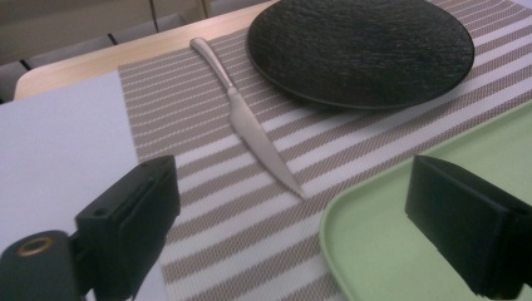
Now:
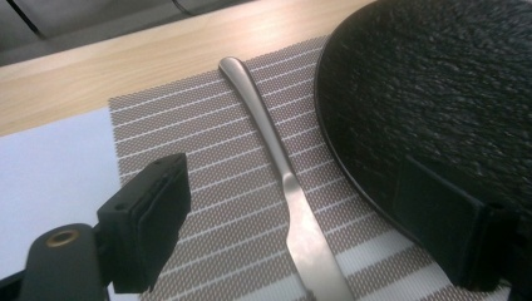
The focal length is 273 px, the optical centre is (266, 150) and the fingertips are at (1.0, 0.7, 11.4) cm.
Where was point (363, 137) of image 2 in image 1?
[276, 62]
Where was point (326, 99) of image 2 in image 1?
[253, 45]
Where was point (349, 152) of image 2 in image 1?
[265, 66]
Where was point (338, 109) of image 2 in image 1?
[260, 49]
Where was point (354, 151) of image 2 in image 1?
[269, 66]
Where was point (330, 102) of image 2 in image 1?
[256, 46]
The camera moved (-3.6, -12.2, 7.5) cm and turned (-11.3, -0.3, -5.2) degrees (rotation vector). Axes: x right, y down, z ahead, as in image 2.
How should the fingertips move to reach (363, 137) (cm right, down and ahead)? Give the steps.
Match in image 1: (276, 62)
Lens distortion: small
With the camera's turn undone = (276, 62) rotated by (11.3, 0.3, 5.2) degrees = (290, -1)
Parallax in y = -1 - 137 = -138 px
Pixels from centre = -1 - 150 = -151 px
Depth = (focal length * move down - pixels from centre * move ahead) / parallax = (273 * (-12.2) - (-151) * 7.5) / (-138) = (-3330.6 - (-1132.5)) / (-138) = -2198.1 / (-138) = 15.9 cm
Right of the camera = (x - centre x) * depth / focal length = (363 - 266) * 15.9 / 273 = 5.6 cm
Down from the camera = (y - centre y) * depth / focal length = (137 - 150) * 15.9 / 273 = -0.8 cm
Offset = (right, down, depth) - fingertips = (5.6, -0.8, 15.9) - (1.0, 0.7, 11.4) = (4.6, -1.5, 4.5) cm
If I closed now, would that point be between the fingertips? no
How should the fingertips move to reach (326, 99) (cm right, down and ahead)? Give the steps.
Match in image 1: (253, 45)
Lens distortion: small
With the camera's turn undone = (253, 45) rotated by (11.3, 0.3, 5.2) degrees = (266, -24)
Parallax in y = -24 - 99 = -123 px
Pixels from centre = -24 - 150 = -174 px
Depth = (focal length * move down - pixels from centre * move ahead) / parallax = (273 * (-12.2) - (-174) * 7.5) / (-123) = (-3330.6 - (-1305)) / (-123) = -2025.6 / (-123) = 16.5 cm
Right of the camera = (x - centre x) * depth / focal length = (326 - 266) * 16.5 / 273 = 3.6 cm
Down from the camera = (y - centre y) * depth / focal length = (99 - 150) * 16.5 / 273 = -3.1 cm
Offset = (right, down, depth) - fingertips = (3.6, -3.1, 16.5) - (1.0, 0.7, 11.4) = (2.6, -3.8, 5.1) cm
If I closed now, would that point be between the fingertips? no
